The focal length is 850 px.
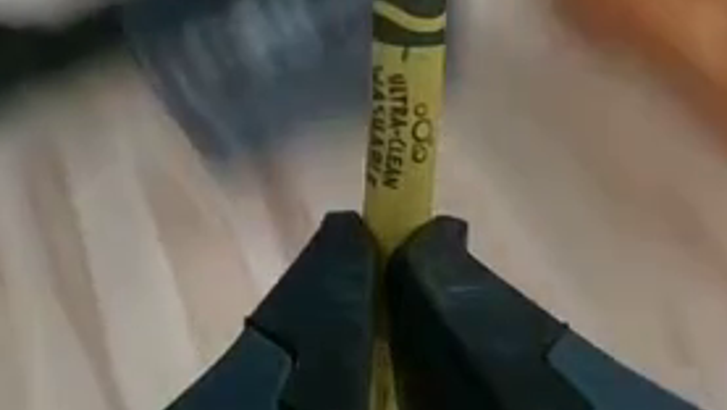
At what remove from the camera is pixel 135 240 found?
1.692 ft

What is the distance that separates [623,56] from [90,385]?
1.181ft

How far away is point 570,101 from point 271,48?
20.4 cm

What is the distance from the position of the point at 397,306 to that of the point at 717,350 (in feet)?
1.16

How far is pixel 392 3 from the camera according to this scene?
0.09 m

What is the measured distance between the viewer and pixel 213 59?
589mm

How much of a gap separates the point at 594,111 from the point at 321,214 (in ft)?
0.56

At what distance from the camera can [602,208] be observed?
467 mm

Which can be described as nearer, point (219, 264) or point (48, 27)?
point (219, 264)

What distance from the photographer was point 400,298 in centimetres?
9.5

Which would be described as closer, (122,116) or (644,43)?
(644,43)

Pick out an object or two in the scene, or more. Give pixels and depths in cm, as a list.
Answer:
- yellow crayon [397, 72]: 9.5 cm

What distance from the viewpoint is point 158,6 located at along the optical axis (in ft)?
1.85

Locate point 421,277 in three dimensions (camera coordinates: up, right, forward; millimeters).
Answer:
(-7, 6, 90)

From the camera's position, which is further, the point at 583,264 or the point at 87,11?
the point at 87,11

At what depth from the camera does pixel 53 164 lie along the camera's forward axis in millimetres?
570

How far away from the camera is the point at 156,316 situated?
0.48 metres

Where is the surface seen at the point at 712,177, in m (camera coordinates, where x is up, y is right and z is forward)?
(0.016, 0.185, 0.464)
